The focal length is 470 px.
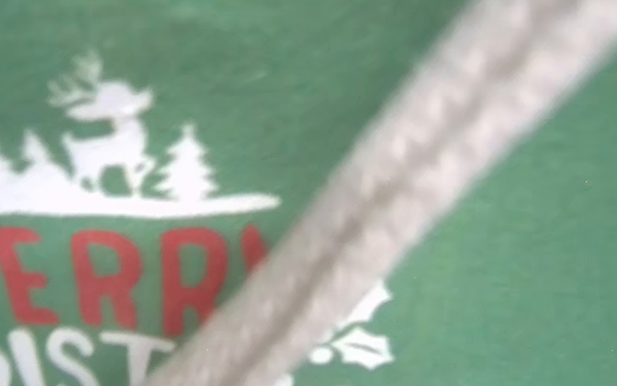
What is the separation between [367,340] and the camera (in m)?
0.089

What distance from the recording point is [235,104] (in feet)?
0.186

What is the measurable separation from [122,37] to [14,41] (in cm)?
1.2

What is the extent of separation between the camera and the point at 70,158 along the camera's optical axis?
2.18 inches

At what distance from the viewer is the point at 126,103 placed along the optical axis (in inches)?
2.11

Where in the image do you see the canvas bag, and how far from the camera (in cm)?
[51, 10], 4.7 cm

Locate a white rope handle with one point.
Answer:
(418,176)

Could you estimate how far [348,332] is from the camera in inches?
3.41

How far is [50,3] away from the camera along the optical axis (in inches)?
1.85

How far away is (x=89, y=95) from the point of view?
0.052 metres

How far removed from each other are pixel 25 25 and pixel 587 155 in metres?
0.069

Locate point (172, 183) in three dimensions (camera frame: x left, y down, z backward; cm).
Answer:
(1.8, -0.1, -6.1)

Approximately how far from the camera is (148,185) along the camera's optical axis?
0.060 metres

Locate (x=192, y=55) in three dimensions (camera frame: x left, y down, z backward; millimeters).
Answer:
(13, -14, -53)
